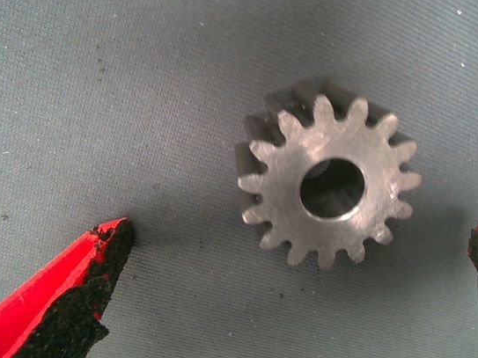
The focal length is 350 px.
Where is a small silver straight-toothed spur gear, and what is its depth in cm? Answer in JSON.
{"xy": [340, 190], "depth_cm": 9.2}
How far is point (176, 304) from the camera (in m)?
0.111
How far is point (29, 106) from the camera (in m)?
0.088
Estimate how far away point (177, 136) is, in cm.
9.5
